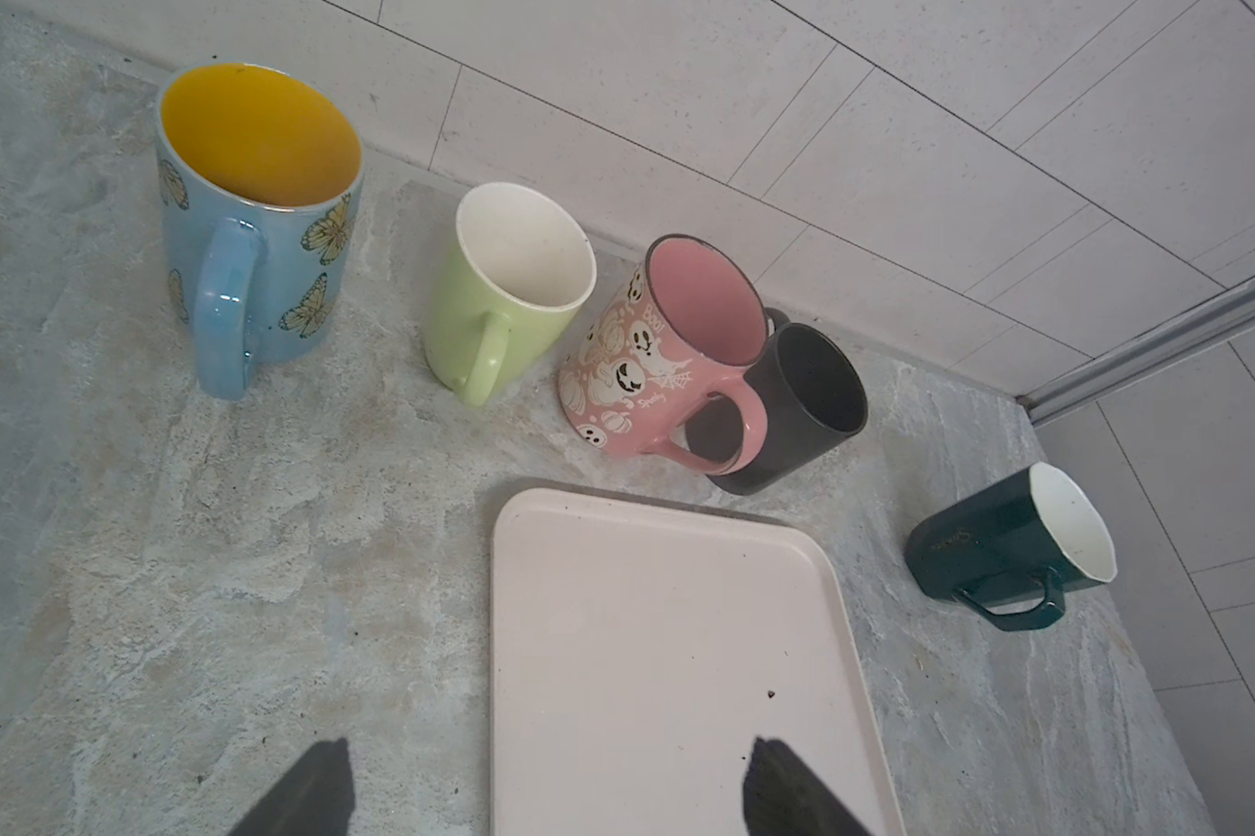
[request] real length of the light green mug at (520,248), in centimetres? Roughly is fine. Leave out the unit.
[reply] 13
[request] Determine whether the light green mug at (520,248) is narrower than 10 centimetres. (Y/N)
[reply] Y
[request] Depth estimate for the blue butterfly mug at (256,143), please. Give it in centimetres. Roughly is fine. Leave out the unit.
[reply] 30
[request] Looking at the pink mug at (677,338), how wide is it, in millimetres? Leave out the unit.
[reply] 112
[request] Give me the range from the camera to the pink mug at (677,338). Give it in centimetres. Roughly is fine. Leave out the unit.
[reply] 32
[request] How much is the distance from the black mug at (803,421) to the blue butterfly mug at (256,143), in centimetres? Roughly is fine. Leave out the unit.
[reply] 34
